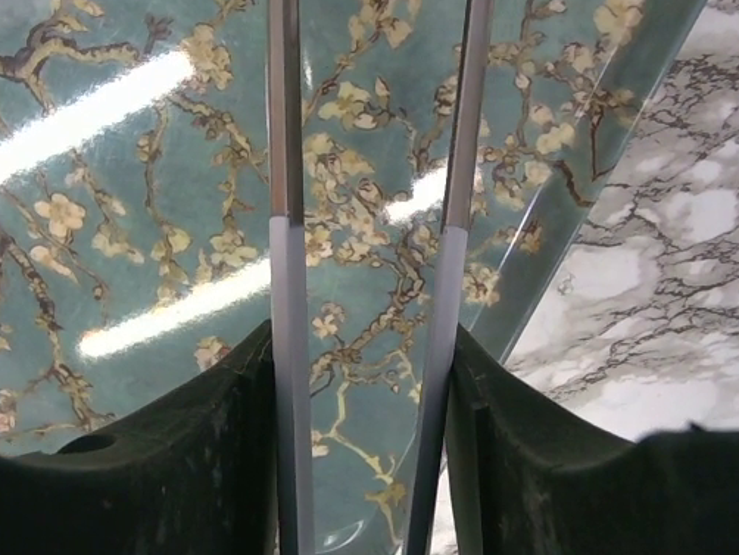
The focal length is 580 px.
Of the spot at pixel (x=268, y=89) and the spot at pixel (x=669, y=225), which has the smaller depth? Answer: spot at pixel (x=268, y=89)
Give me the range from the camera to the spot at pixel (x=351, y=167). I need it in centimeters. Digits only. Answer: 19.5
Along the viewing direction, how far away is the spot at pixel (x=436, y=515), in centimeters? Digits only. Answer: 28.0
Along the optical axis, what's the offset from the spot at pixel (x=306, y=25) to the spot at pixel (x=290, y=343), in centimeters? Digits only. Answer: -5.3
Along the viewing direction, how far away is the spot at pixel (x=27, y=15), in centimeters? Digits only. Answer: 17.1
